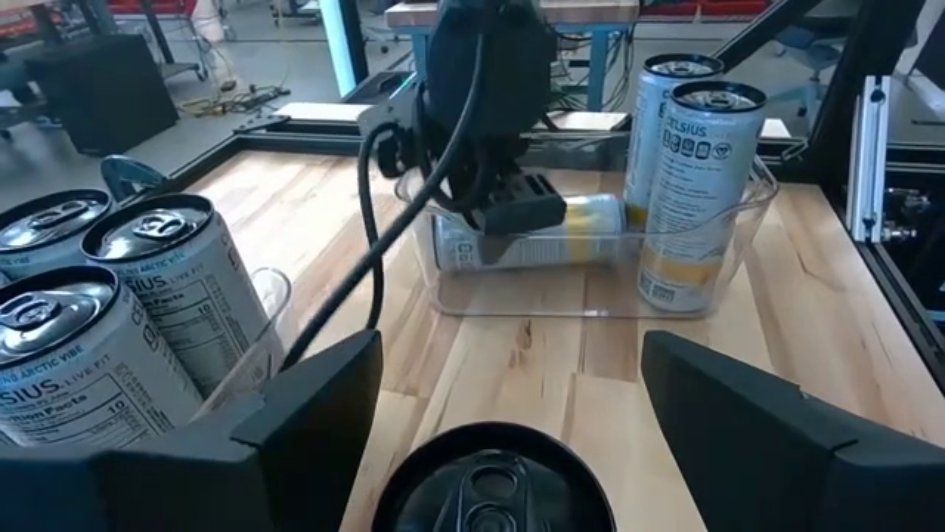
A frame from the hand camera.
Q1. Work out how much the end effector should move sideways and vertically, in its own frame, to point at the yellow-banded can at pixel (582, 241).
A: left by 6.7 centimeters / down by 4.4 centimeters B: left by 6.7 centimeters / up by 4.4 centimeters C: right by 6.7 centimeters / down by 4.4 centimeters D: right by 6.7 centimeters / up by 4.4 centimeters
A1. C

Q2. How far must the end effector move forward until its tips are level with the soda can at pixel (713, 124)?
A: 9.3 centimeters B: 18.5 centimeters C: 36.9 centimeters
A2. B

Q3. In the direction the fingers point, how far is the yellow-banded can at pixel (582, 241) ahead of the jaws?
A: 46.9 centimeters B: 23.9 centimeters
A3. B

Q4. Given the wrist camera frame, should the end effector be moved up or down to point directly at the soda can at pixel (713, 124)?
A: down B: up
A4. B

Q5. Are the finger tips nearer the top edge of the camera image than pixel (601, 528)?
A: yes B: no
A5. A

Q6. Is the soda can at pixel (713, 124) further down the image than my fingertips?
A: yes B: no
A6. B

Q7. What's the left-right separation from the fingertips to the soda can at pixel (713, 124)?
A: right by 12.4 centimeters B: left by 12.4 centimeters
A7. A

